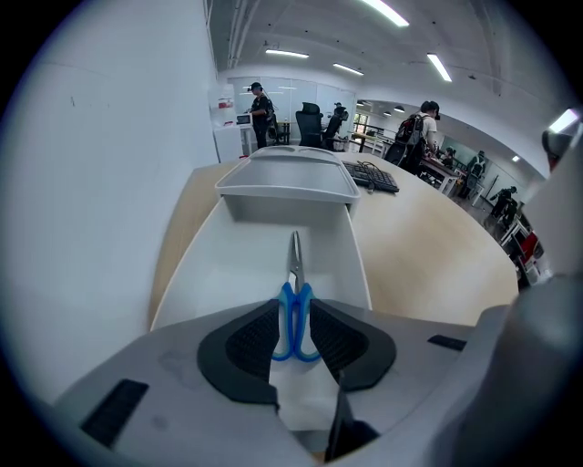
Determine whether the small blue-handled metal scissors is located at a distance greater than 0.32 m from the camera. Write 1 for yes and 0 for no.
0

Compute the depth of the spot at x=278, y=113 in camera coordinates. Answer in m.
Approximately 3.66 m

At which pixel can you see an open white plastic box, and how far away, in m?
x=233, y=264, 0.16 m

